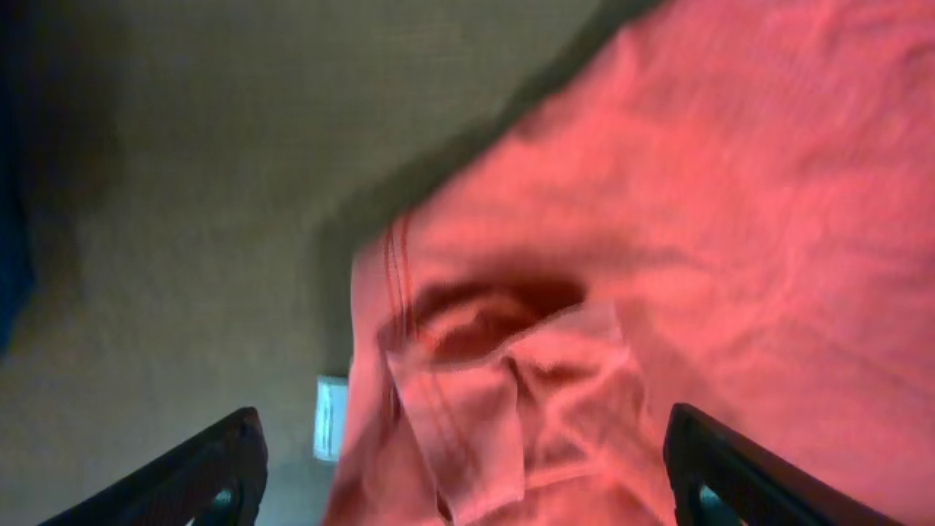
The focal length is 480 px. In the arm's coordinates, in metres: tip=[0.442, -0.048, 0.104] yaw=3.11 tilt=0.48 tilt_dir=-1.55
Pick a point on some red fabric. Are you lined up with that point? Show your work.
Red fabric: at (669, 254)
Where the gripper would land: (471, 359)
Offset right in the image ≈ 0.085 m
Offset up in the image ≈ 0.041 m
Image right, in the arm's axes = (cos(yaw), sin(yaw)) = (cos(3.11), sin(3.11)) = (-1.000, 0.032)
Image up, in the arm's axes = (-sin(yaw), cos(yaw)) = (-0.032, -1.000)
Move = offset right × image right + offset up × image up = 0.085 × (-1.000, 0.032) + 0.041 × (-0.032, -1.000) = (-0.086, -0.038) m
Target = tip + move = (0.442, -0.048) + (-0.086, -0.038) = (0.356, -0.086) m
Length of the move = √((-0.086)² + (-0.038)²) = 0.094 m
Lined up (within 0.02 m)? 0.094 ≥ 0.02, so no
